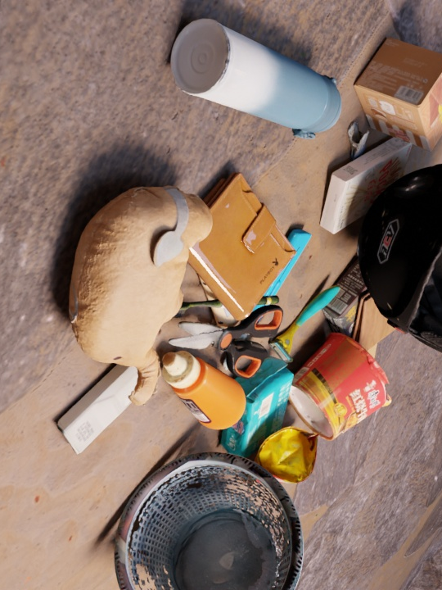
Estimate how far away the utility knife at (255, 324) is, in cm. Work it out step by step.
Edge pixels: (311, 234), (224, 367)
Physical span across the view ~ 19.9 cm
Span in the image = sqrt((311 - 224)**2 + (367 - 234)**2) = 159 px
Focal length ~ 750 px
Distance = focal length * physical span / span in the image = 750 * 19.9 / 159 = 93.9 cm
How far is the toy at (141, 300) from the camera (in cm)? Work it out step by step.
Edge pixels: (201, 198), (131, 401)
Physical span across the view ~ 19.9 cm
Span in the image = sqrt((201 - 131)**2 + (401 - 198)**2) = 215 px
Distance = focal length * physical span / span in the image = 750 * 19.9 / 215 = 69.4 cm
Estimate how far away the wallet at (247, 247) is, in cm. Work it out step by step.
Edge pixels: (205, 199), (270, 285)
Physical span across the view ~ 11.6 cm
Span in the image = sqrt((270 - 205)**2 + (285 - 199)**2) = 108 px
Distance = focal length * physical span / span in the image = 750 * 11.6 / 108 = 80.6 cm
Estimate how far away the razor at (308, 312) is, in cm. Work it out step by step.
Edge pixels: (334, 286), (282, 360)
Physical span across the view ~ 12.6 cm
Span in the image = sqrt((334 - 282)**2 + (360 - 286)**2) = 90 px
Distance = focal length * physical span / span in the image = 750 * 12.6 / 90 = 105.0 cm
